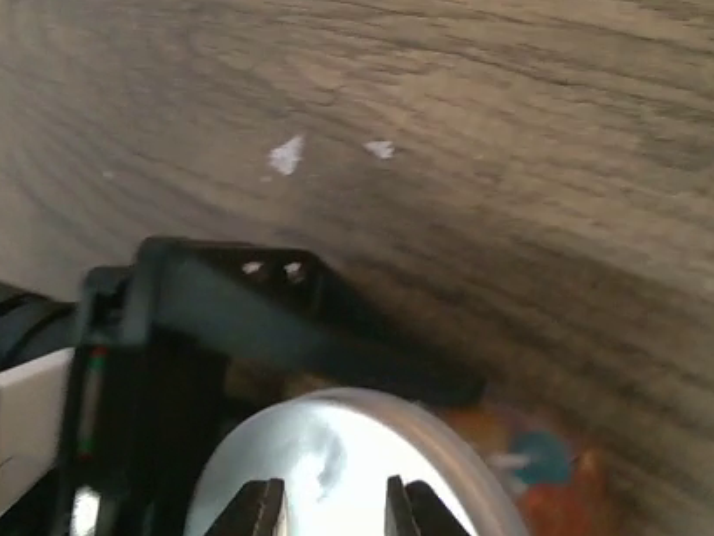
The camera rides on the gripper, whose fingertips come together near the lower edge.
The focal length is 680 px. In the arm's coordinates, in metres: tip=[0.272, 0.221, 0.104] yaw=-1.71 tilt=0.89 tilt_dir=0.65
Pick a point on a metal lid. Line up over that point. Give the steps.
Metal lid: pixel (339, 440)
Where the gripper would land: (506, 478)
Error right in the image: about -0.022 m
Error up in the image: about 0.008 m
Image right, in the arm's axes = (cos(yaw), sin(yaw)) = (cos(-1.71), sin(-1.71)) = (-0.139, -0.990)
Image up, in the arm's axes = (-sin(yaw), cos(yaw)) = (0.990, -0.139)
Move = error right * image right + error up * image up = -0.022 * (-0.139, -0.990) + 0.008 * (0.990, -0.139) = (0.011, 0.021) m
New position = tip + move = (0.272, 0.221) + (0.011, 0.021) = (0.283, 0.242) m
Distance to move = sqrt(0.011^2 + 0.021^2) = 0.024 m
Lined up to begin with (within 0.02 m)? 0.024 >= 0.02, so no
